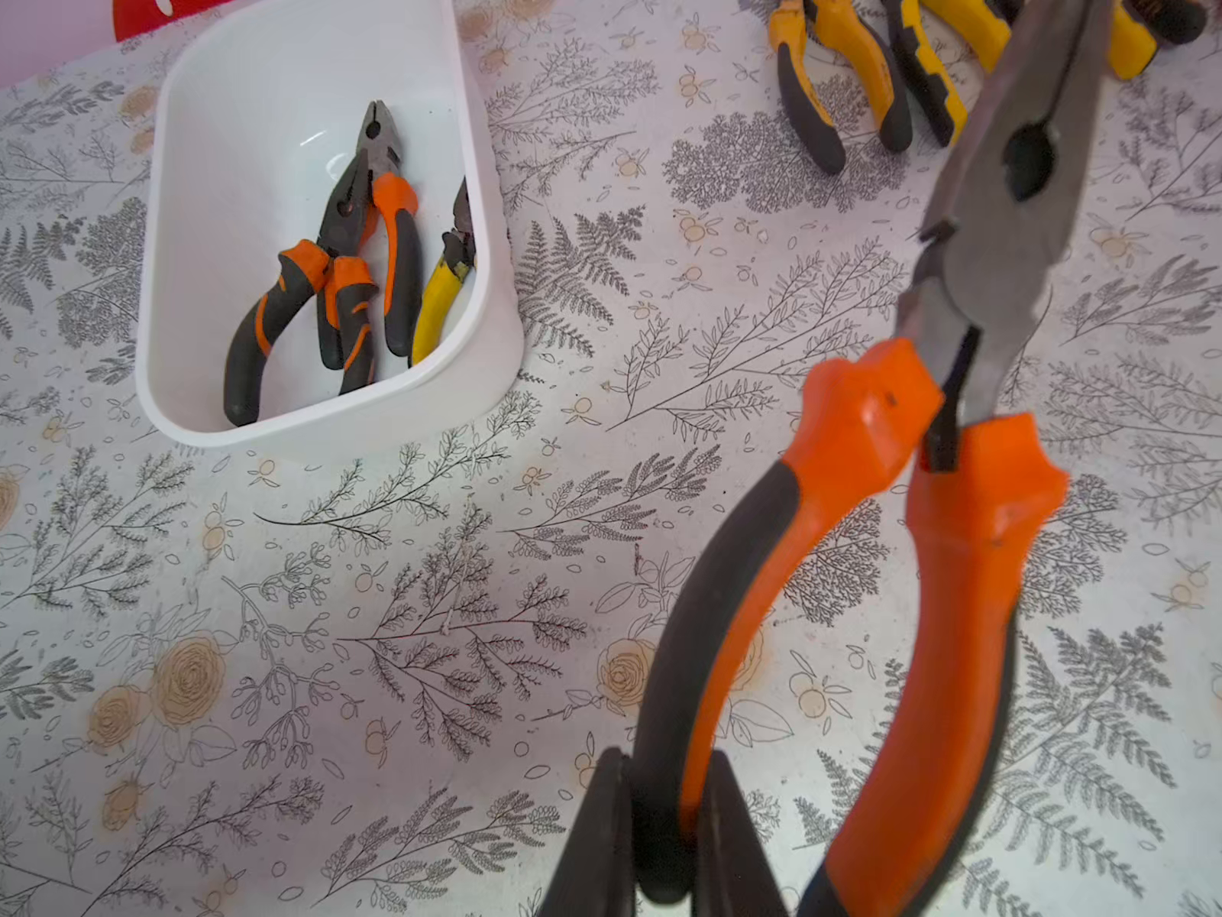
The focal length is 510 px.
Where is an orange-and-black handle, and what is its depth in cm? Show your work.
Location: (302, 262)
Endpoints: (226, 416), (313, 242)
Size in pixels = √((313 − 226)² + (416 − 242)²) = 195 px
True size ≈ 9.1 cm
Depth = focal length × true size / size in pixels = 510 × 9.1 / 195 = 23.8 cm
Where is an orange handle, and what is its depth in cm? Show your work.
Location: (725, 587)
Endpoints: (636, 832), (894, 338)
Size in pixels = √((894 − 636)² + (832 − 338)²) = 557 px
True size ≈ 7.5 cm
Depth = focal length × true size / size in pixels = 510 × 7.5 / 557 = 6.9 cm
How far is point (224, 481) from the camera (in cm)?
26.6
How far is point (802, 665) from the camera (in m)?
0.206
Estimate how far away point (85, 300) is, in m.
0.314
